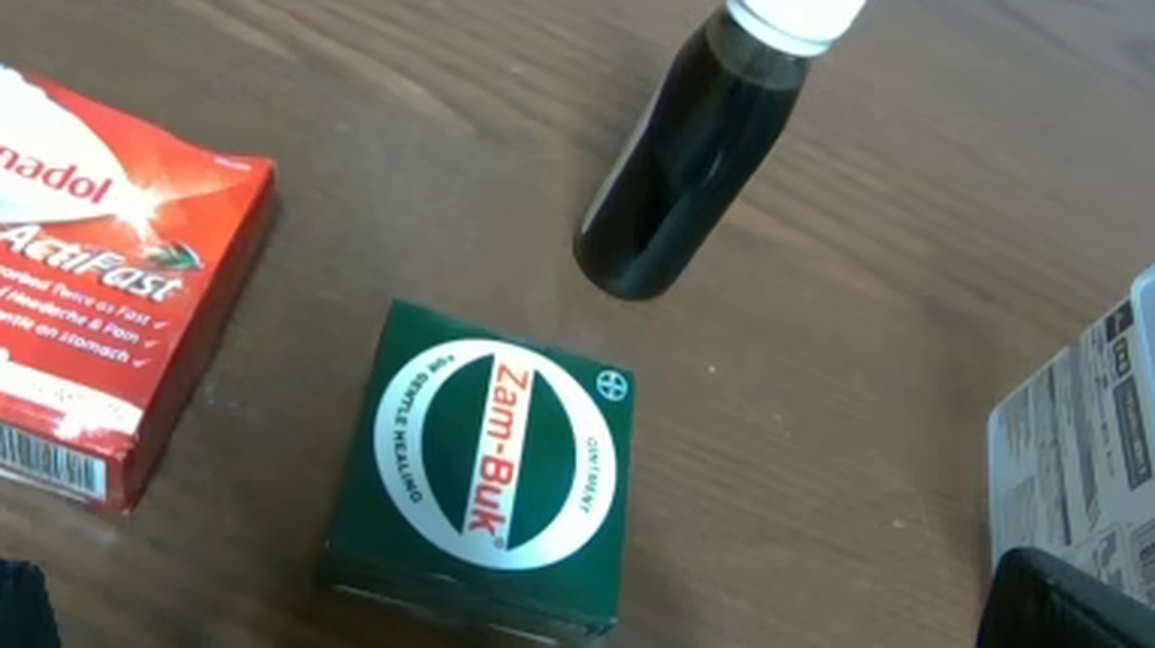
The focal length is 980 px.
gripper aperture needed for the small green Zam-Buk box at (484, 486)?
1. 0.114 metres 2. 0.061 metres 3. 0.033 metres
2. 0.061 metres
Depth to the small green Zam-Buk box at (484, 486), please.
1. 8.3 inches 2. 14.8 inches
1. 8.3 inches
